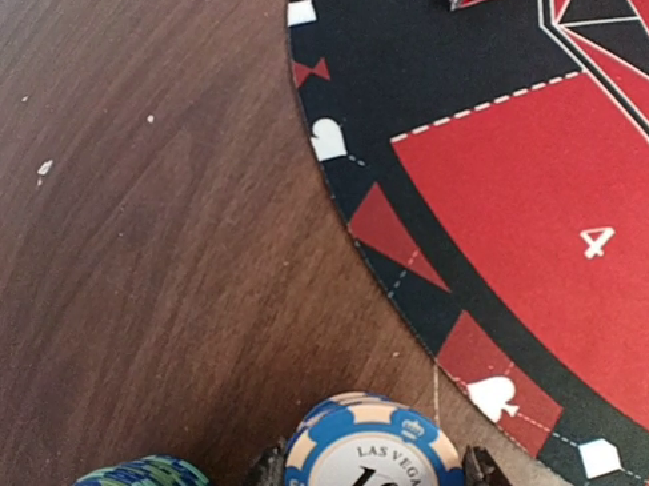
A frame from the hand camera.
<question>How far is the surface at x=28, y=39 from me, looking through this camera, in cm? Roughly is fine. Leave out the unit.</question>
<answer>19</answer>
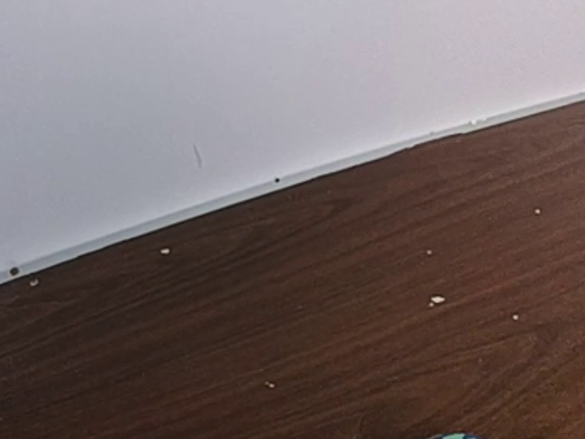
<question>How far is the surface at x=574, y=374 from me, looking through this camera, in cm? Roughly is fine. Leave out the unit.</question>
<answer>28</answer>
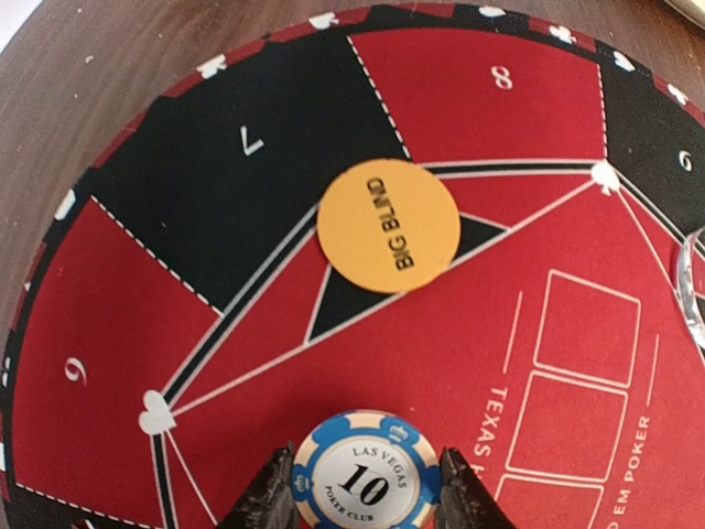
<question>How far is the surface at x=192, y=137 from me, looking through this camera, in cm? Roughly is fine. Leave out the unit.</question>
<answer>14</answer>
